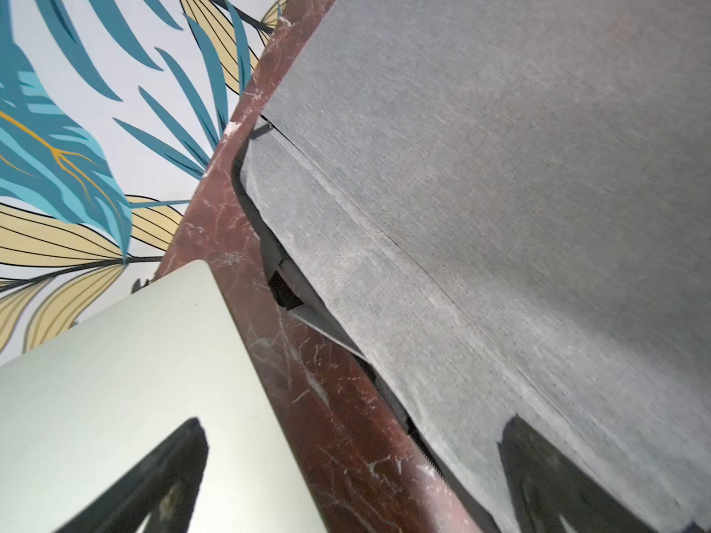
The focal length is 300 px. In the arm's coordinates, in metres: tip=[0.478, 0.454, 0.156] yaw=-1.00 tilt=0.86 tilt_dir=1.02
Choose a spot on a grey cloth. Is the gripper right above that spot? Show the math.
Grey cloth: pixel (517, 187)
Going straight down, the gripper lands at: (426, 399)
Error right in the image ≈ 0.062 m
Error up in the image ≈ 0.115 m
Image right, in the arm's axes = (cos(yaw), sin(yaw)) = (cos(-1.00), sin(-1.00)) = (0.540, -0.841)
Image up, in the arm's axes = (-sin(yaw), cos(yaw)) = (0.841, 0.540)
Move = error right × image right + error up × image up = 0.062 × (0.540, -0.841) + 0.115 × (0.841, 0.540) = (0.130, 0.010) m
New position = tip + move = (0.478, 0.454) + (0.130, 0.010) = (0.608, 0.464) m
Length of the move = √(0.130² + 0.010²) = 0.130 m
Lined up (within 0.02 m)? 0.130 ≥ 0.02, so no
